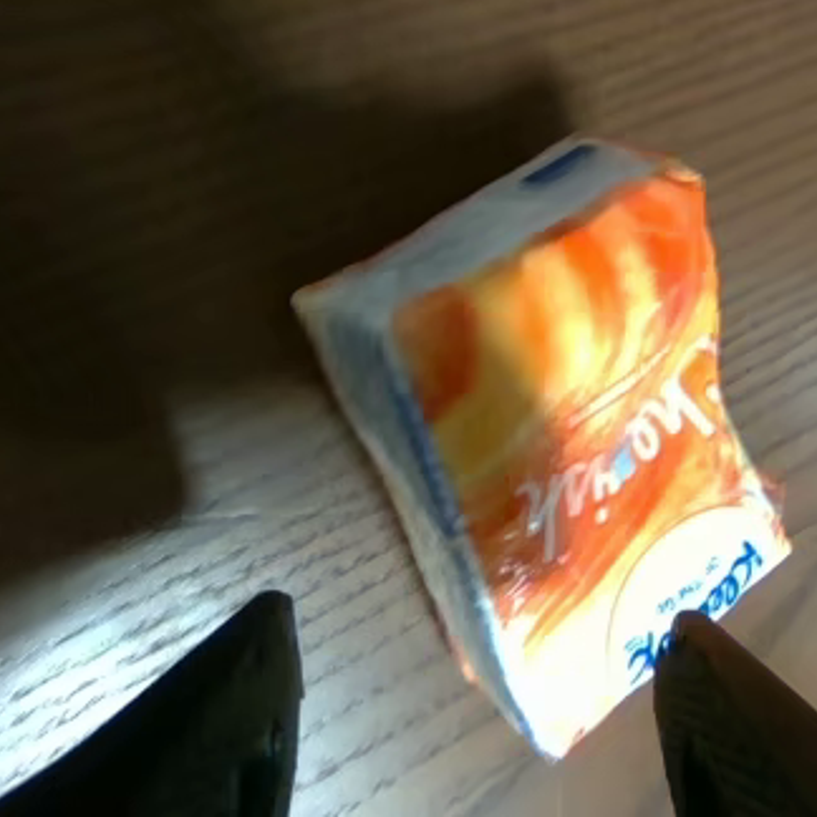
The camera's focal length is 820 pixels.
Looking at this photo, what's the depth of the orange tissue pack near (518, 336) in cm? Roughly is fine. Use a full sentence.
The range from the camera to the orange tissue pack near (518, 336) is 9 centimeters.
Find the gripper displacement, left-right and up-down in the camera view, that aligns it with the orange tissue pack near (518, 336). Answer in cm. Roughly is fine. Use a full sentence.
Before approaching the orange tissue pack near (518, 336), the arm must first move 1 centimeter to the right and 3 centimeters up.
